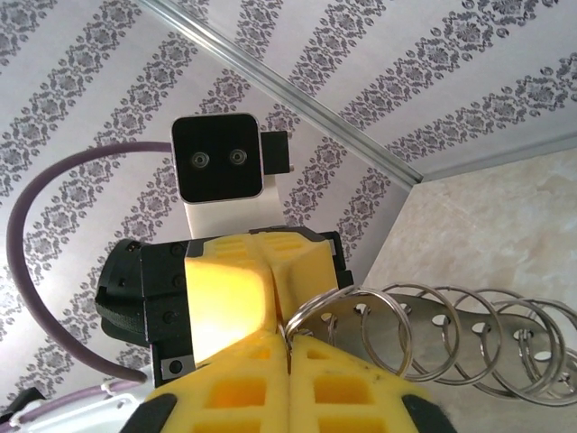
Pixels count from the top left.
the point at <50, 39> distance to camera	70.0 cm
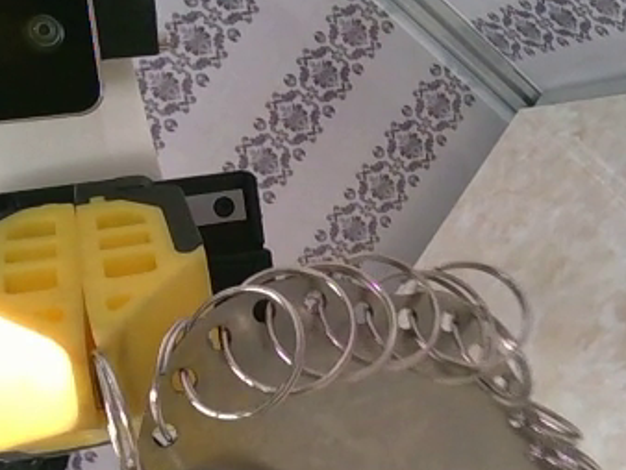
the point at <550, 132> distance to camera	77.2 cm
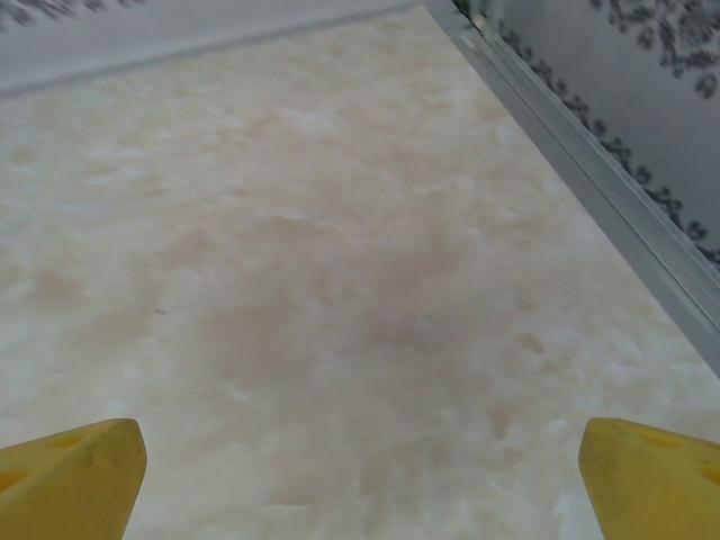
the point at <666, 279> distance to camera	27.3 cm
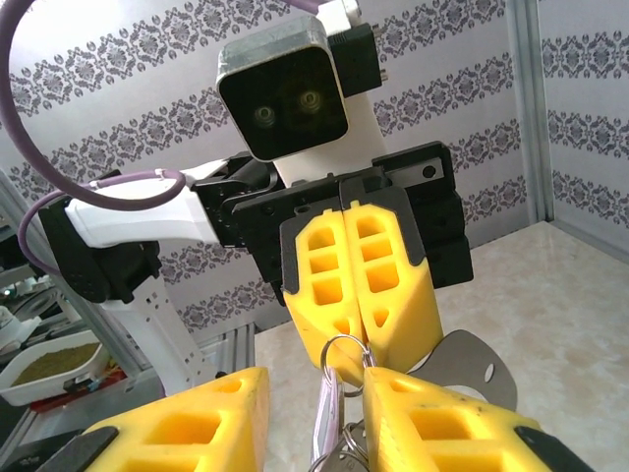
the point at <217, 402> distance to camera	7.3 cm
